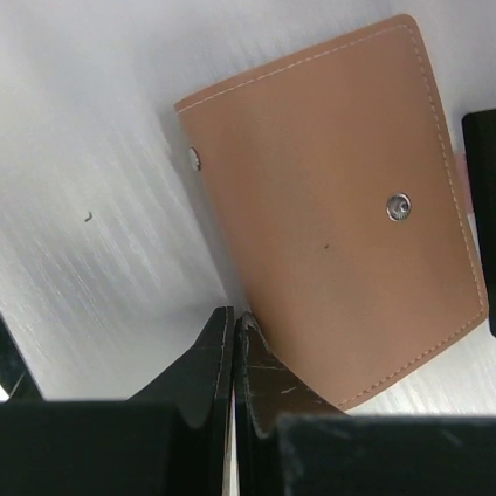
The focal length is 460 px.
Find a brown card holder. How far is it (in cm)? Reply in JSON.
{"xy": [310, 140], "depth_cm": 12.8}
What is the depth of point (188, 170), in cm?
14.0
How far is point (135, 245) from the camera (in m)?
0.14
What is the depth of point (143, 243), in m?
0.14
